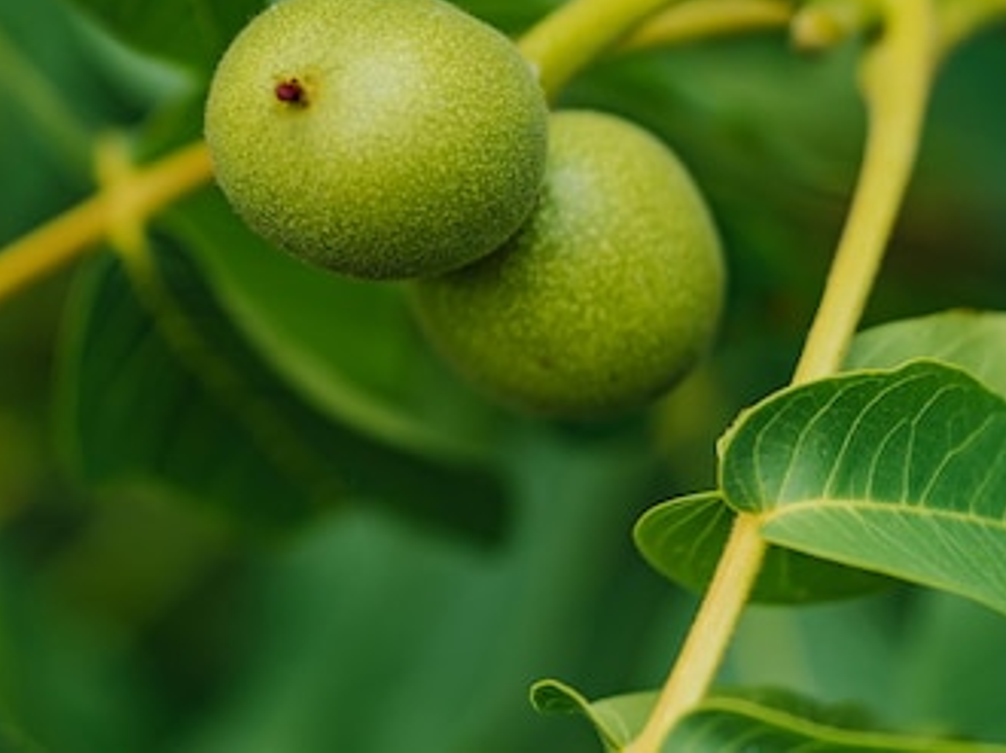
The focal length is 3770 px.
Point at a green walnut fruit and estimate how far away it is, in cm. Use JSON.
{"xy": [376, 129], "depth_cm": 44.4}
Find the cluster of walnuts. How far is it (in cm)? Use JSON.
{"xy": [470, 196], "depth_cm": 44.9}
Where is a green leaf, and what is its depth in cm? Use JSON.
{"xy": [233, 413], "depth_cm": 58.1}
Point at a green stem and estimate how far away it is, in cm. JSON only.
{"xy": [879, 169], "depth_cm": 48.3}
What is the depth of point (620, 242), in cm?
48.0
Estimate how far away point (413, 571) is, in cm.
76.3
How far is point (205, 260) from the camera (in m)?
0.56
